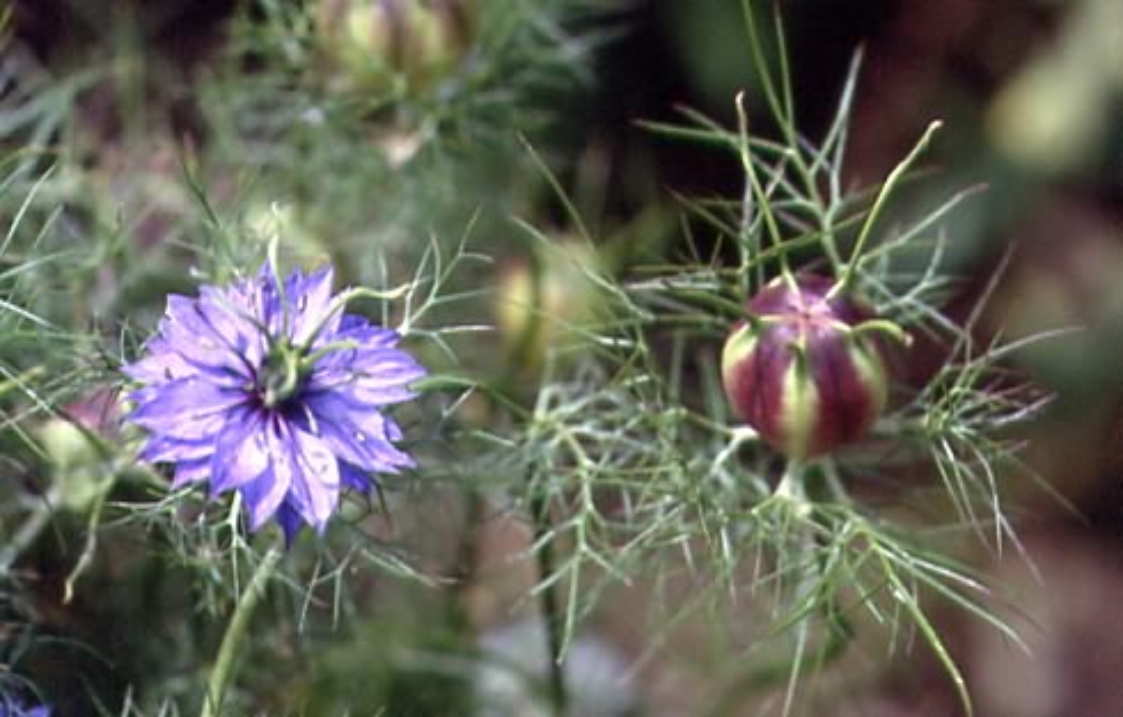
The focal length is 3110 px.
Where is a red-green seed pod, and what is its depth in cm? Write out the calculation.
Pixel: (807, 367)
Edge pixels: (789, 280), (823, 452)
Size in the image = √((823 - 789)² + (452 - 280)²) = 175 px
Physical size ≈ 2.4 cm
Depth = focal length × physical size / size in the image = 3110 × 2.4 / 175 = 42.7 cm
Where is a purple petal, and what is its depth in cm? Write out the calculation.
Pixel: (184, 408)
Edge pixels: (129, 415), (244, 402)
Size in the image = √((244 - 129)² + (415 - 402)²) = 116 px
Physical size ≈ 1.5 cm
Depth = focal length × physical size / size in the image = 3110 × 1.5 / 116 = 40.2 cm
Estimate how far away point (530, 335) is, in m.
0.515
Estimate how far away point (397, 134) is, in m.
0.543
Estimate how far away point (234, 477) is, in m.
0.400
